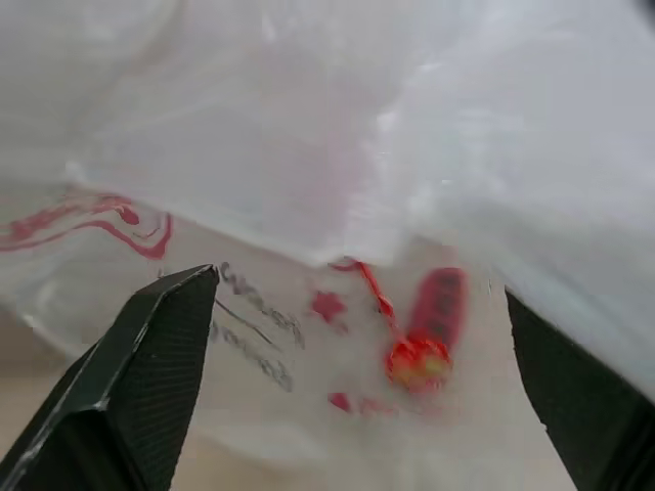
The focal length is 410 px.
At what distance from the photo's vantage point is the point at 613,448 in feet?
0.205

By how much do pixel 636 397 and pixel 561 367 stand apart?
0.016 meters

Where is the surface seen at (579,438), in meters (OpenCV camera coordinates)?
(0.045, 0.034, 0.070)

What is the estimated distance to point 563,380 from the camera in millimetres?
74

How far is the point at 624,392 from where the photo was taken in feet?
0.197

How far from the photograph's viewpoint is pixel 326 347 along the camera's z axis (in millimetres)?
183

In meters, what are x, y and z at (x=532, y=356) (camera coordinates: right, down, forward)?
(0.044, 0.024, 0.084)

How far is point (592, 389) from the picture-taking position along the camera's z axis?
0.219ft

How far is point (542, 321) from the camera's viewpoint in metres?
0.080

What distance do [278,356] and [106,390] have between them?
122 millimetres

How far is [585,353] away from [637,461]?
0.017 meters

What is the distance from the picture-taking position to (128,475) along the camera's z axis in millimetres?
62

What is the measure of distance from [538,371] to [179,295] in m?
0.074

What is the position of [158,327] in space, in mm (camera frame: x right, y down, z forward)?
(-28, 14, 70)

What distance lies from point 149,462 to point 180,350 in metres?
0.020

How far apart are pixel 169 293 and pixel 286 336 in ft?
0.367

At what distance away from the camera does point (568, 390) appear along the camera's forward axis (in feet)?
0.238

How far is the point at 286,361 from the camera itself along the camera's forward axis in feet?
0.575
